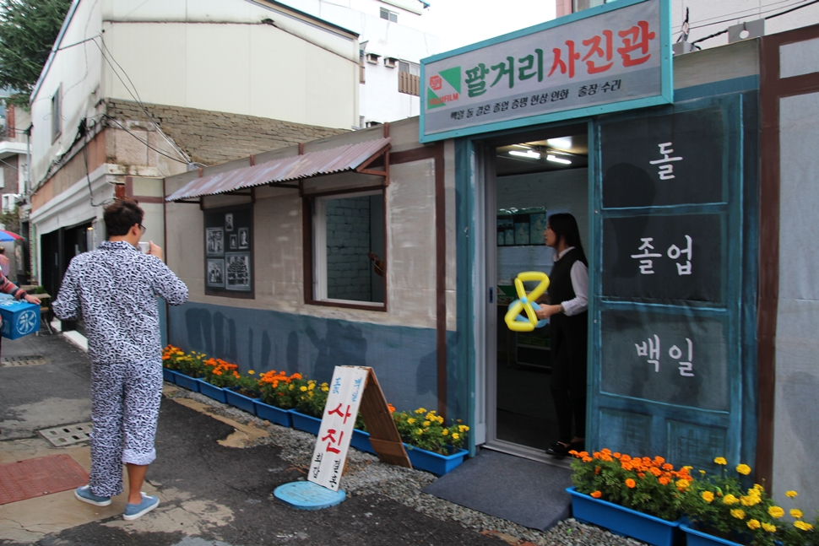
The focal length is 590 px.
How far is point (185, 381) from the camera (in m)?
8.047
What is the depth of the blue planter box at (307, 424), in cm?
595.3
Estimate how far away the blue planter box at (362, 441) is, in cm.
540.2
